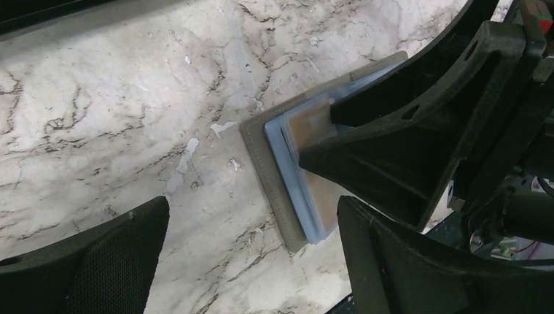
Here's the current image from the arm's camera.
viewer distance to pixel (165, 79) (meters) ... 0.178
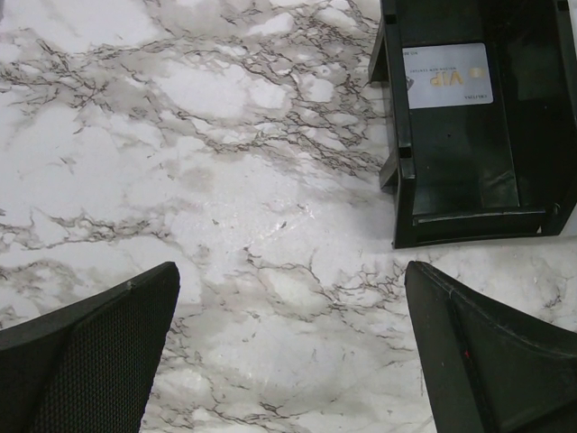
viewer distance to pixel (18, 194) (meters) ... 0.338
